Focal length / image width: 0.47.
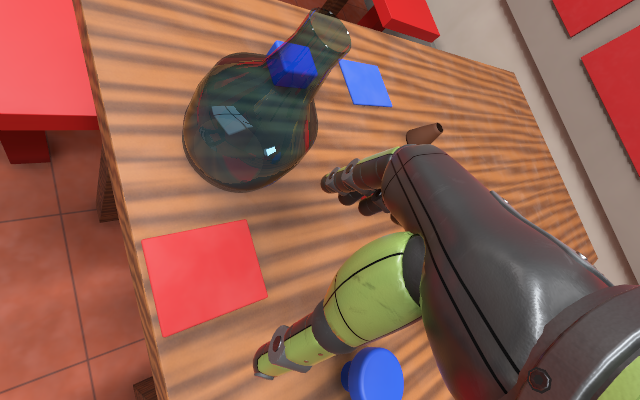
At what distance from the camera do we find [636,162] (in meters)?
1.26

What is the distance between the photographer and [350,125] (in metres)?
0.44

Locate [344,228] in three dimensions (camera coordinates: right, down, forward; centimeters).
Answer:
(2.9, 3.4, 37.3)

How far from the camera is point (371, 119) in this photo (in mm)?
471

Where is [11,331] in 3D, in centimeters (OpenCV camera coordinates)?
(-70.7, 30.1, 72.3)

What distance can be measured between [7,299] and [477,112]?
116.7 cm

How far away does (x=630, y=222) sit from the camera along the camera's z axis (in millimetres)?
1307

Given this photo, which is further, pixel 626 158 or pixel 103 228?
pixel 626 158

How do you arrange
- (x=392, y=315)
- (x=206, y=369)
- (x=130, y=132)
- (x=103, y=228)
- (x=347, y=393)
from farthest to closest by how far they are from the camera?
1. (x=103, y=228)
2. (x=347, y=393)
3. (x=130, y=132)
4. (x=206, y=369)
5. (x=392, y=315)

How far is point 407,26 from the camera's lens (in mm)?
1298

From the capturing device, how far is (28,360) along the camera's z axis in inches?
28.49

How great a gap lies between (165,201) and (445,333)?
25.0 cm

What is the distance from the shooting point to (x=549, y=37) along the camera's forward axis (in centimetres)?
142.4

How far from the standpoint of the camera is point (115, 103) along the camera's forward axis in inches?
10.51

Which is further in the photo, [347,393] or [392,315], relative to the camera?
[347,393]

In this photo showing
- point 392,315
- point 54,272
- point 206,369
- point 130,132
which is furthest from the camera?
point 54,272

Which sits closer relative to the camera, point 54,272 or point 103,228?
point 54,272

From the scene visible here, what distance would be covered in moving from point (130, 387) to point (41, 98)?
0.73 m

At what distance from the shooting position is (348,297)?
105 mm

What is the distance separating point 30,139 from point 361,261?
3.128 feet

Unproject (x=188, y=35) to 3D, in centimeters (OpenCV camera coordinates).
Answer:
(-13.8, -17.2, 33.1)

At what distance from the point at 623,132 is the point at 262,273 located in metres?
1.65

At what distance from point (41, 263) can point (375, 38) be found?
939mm
